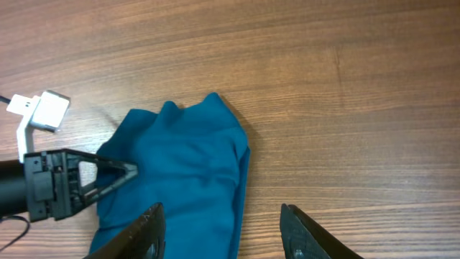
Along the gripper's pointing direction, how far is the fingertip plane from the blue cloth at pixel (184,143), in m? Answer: about 0.208 metres
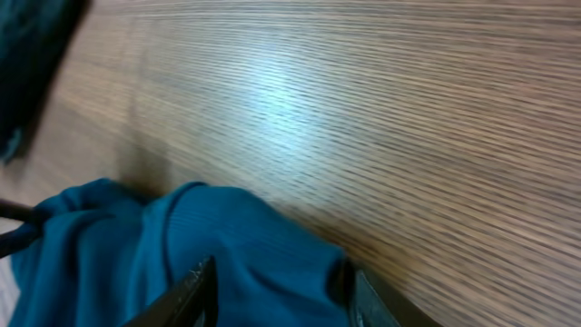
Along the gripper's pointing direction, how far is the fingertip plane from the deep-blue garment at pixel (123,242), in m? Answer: about 0.070 metres
